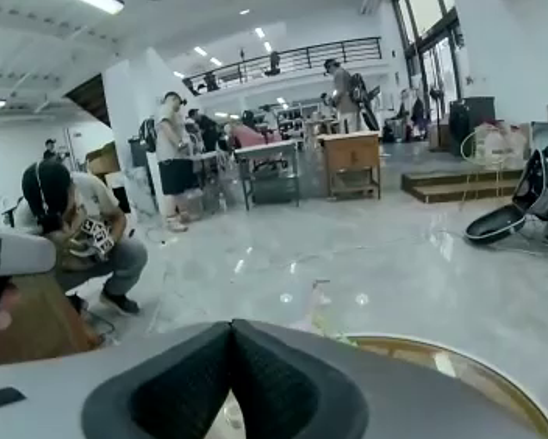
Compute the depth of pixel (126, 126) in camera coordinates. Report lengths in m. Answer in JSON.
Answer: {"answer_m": 3.12}
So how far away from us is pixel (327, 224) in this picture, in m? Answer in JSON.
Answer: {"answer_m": 2.13}
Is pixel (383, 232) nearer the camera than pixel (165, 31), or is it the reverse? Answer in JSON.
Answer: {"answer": "pixel (383, 232)"}
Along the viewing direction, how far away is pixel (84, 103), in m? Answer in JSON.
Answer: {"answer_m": 3.46}
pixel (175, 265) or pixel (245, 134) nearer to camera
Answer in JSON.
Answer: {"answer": "pixel (175, 265)"}
